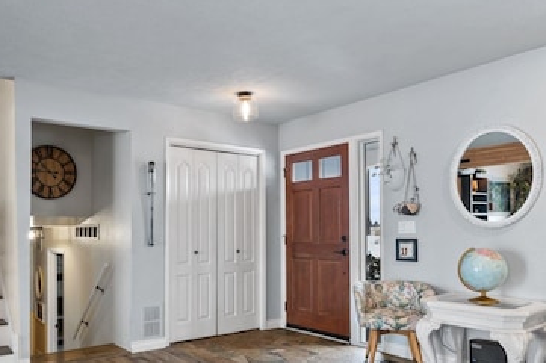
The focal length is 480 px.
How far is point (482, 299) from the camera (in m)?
3.53
